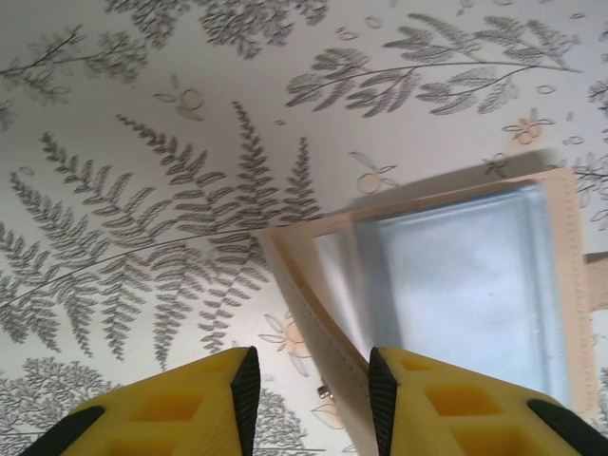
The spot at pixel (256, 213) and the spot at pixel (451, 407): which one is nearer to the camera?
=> The spot at pixel (451, 407)
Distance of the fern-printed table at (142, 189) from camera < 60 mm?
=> Nope
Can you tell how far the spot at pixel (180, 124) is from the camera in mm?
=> 137 mm
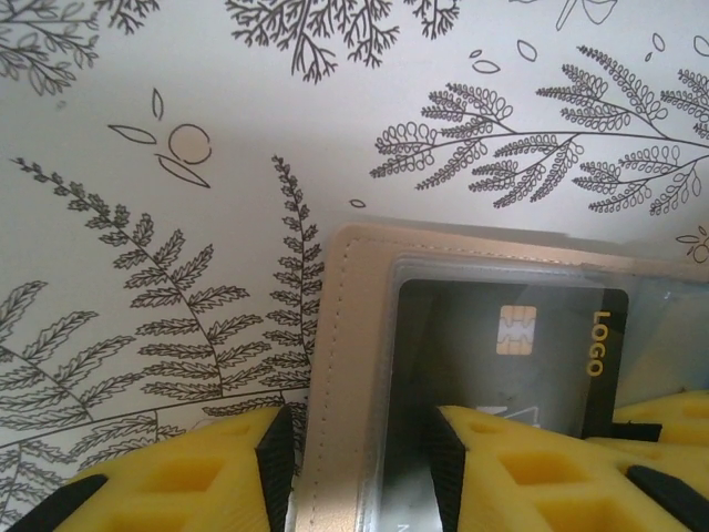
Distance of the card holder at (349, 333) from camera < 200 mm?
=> Yep
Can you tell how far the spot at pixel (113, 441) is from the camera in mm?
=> 85 mm
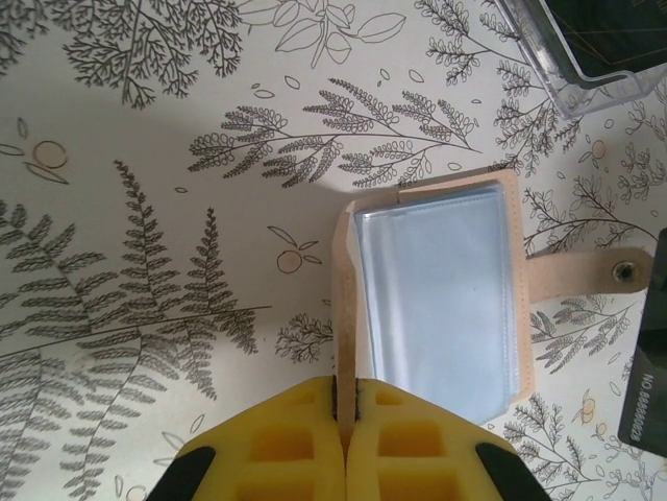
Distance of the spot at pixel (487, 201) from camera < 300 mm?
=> Yep
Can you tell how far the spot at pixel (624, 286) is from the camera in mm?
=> 183 mm
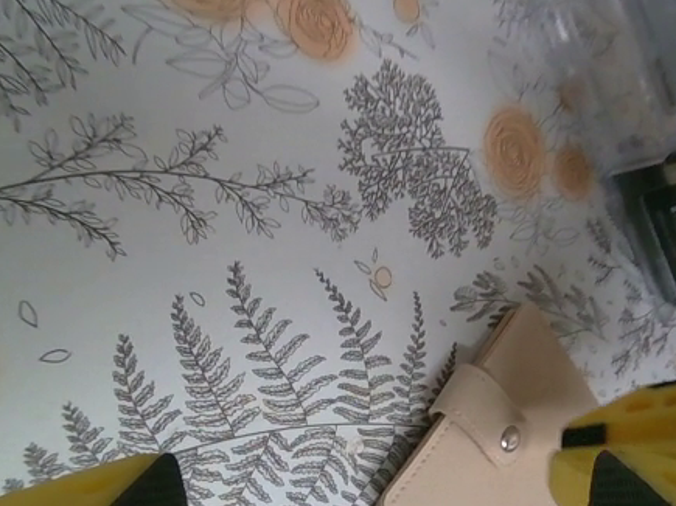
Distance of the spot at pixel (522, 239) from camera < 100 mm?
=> Nope
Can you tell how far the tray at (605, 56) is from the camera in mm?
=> 303 mm
